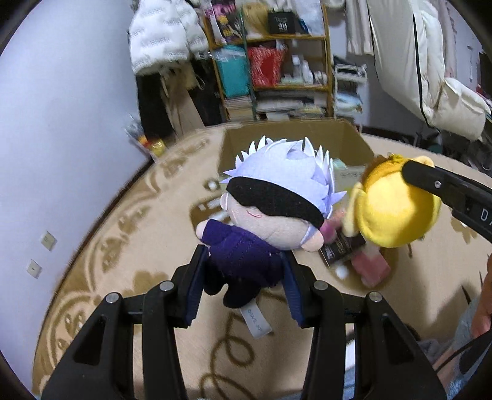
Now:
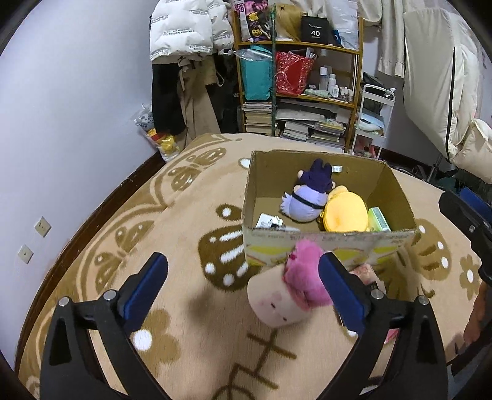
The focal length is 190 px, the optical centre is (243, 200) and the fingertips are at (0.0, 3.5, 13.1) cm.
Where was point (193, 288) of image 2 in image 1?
[189, 246]
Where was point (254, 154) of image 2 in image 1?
[227, 130]
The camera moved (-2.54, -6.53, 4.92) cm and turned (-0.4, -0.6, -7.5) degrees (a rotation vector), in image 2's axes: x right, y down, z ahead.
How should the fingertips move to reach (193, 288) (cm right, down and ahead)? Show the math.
In image 1: (189, 246)
Lens distortion: too large to triangulate
Estimated depth ≈ 26.1 cm
Right of the camera ≈ -7.6 cm
Down from the camera ≈ 13.3 cm
From the fingertips = (right, down, depth) − fingertips = (-7.6, 13.3, 26.1) − (0.0, 3.5, 13.1) = (-7.6, 9.8, 13.0) cm
Between the fingers? no
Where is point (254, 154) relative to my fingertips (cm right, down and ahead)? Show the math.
In image 1: (227, 130)
Lens distortion: too large to triangulate
Estimated depth ≈ 28.8 cm
Right of the camera ≈ 1.7 cm
Down from the camera ≈ -7.2 cm
From the fingertips = (right, down, depth) − fingertips = (1.7, -7.2, 28.8) − (0.0, 3.5, 13.1) = (1.7, -10.7, 15.7) cm
Between the fingers? no
